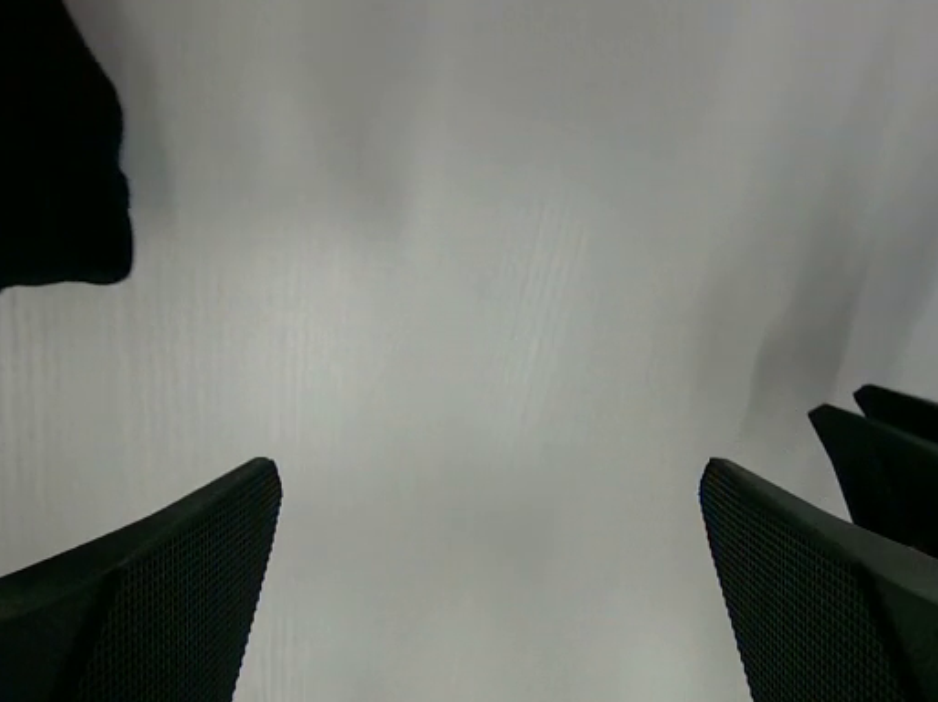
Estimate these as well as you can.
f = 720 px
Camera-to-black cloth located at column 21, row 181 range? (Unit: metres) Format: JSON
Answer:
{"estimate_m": 0.235}
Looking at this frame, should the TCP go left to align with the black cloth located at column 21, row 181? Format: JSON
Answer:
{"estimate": true}
